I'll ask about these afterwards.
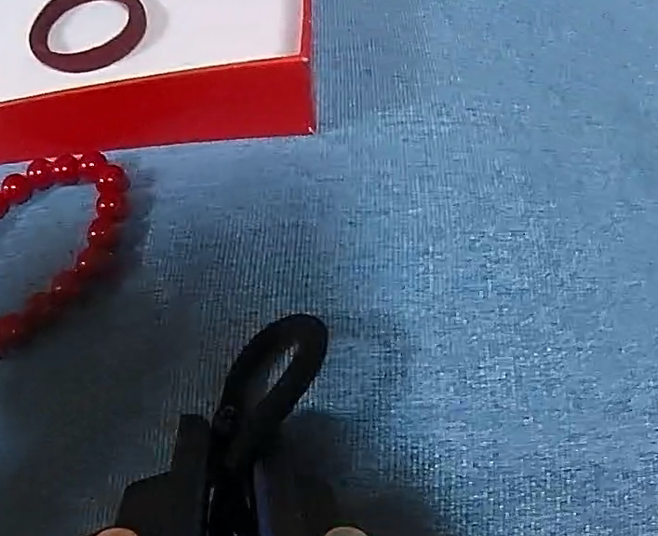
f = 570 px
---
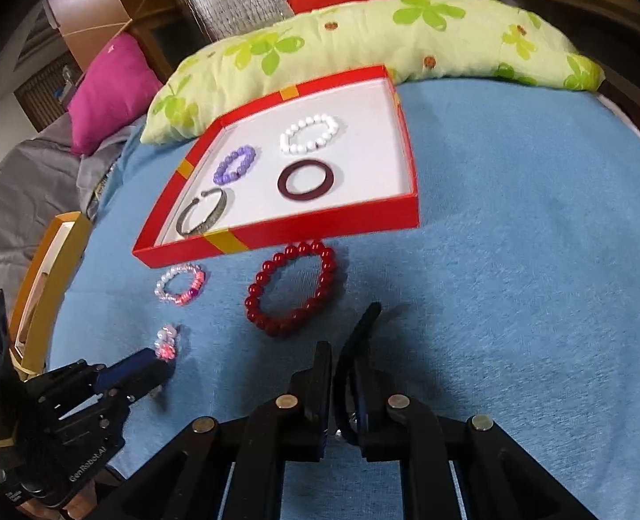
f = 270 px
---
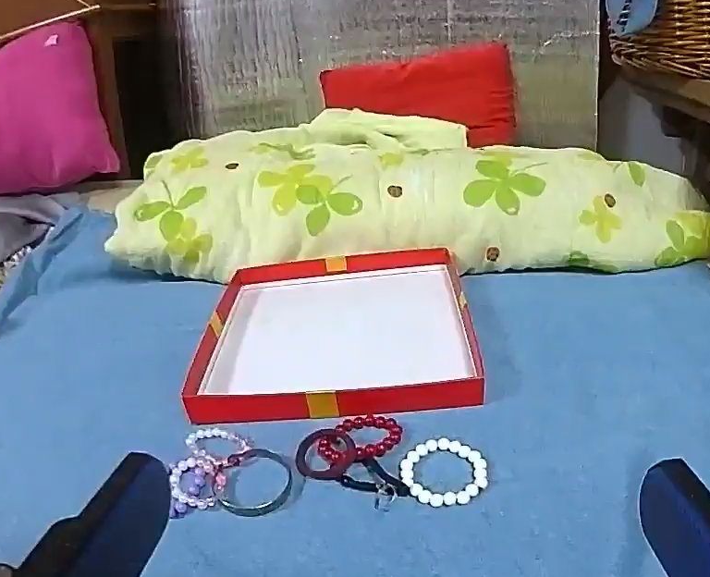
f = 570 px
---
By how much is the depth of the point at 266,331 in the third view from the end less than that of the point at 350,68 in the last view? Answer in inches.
42.6 in

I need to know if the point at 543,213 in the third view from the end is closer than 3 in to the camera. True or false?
False

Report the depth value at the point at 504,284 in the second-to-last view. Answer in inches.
4.9 in

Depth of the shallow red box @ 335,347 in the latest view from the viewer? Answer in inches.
22.6 in

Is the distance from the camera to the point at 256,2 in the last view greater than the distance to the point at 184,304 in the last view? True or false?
True

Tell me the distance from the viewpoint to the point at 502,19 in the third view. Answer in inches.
43.7 in

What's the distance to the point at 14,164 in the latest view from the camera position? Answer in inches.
36.4 in

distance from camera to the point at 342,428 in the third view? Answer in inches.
18.1 in

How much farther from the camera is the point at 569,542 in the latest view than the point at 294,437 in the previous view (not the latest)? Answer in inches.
10.6 in

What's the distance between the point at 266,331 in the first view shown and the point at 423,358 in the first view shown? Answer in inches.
1.5 in

